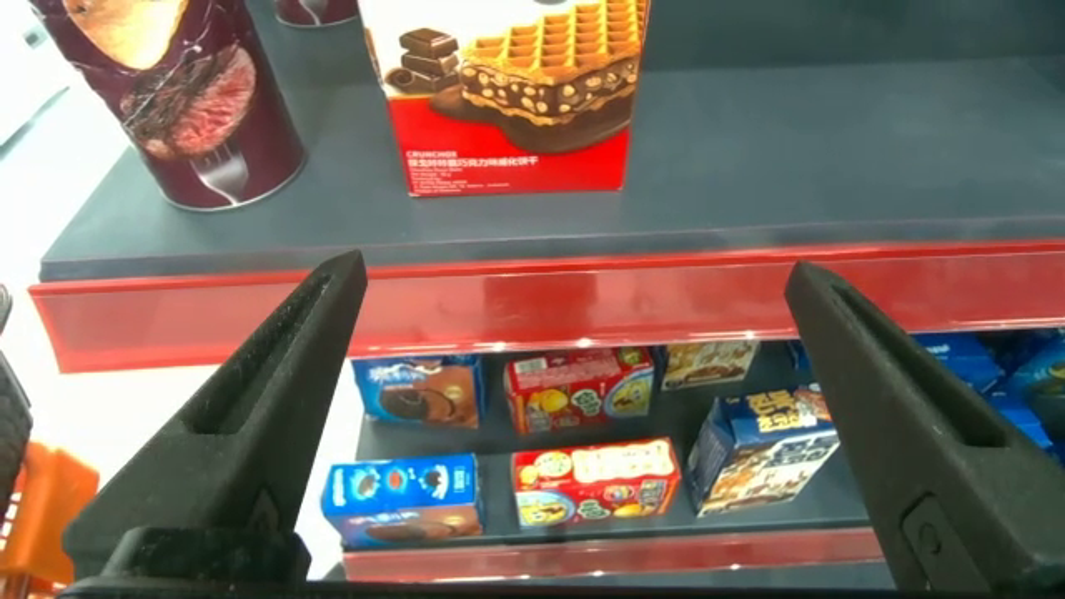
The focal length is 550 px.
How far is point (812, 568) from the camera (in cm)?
53.9
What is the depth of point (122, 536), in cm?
6.4
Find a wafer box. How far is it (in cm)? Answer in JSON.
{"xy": [508, 74], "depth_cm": 20.2}
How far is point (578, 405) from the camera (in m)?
0.565
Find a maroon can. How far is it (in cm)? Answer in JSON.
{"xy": [168, 57], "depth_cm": 19.8}
